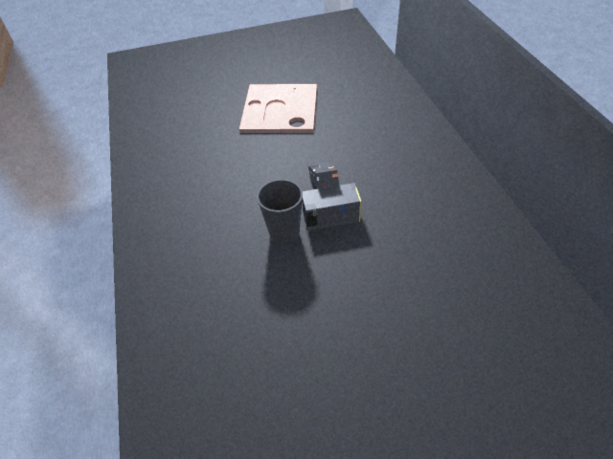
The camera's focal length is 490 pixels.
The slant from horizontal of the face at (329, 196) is 0 degrees.
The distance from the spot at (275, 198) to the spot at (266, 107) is 16 inches.
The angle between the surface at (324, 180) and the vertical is 33 degrees.
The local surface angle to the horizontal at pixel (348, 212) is 90 degrees.
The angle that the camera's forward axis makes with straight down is 41 degrees.
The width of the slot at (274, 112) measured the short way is 2 inches.
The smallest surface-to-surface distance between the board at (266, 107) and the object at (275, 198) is 11 inches.
